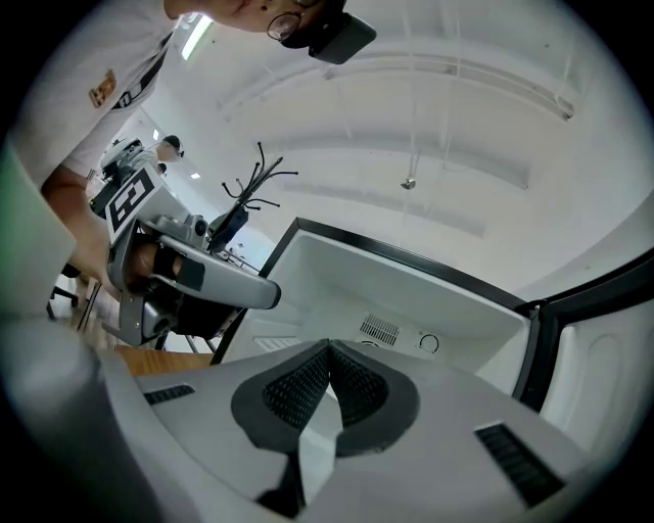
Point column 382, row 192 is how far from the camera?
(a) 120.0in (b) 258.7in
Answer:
a
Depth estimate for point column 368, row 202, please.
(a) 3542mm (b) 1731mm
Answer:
a
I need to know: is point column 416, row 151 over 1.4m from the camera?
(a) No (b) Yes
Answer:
b
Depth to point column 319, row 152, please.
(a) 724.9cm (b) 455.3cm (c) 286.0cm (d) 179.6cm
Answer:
c
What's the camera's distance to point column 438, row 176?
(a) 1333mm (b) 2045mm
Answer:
b
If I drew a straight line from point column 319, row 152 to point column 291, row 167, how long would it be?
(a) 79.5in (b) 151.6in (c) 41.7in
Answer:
c
